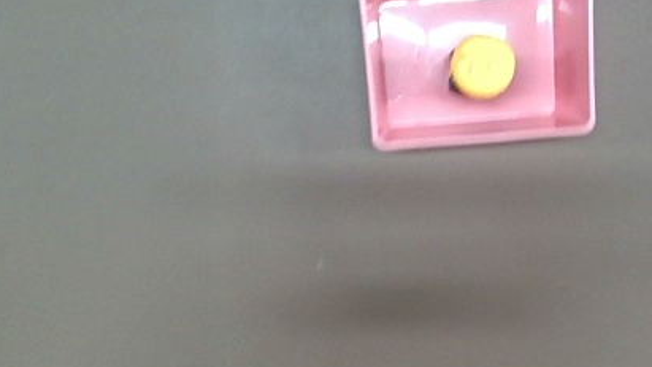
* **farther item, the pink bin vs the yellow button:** the pink bin
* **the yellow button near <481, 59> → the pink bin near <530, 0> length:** 10.1 cm
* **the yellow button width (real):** 3.9 cm
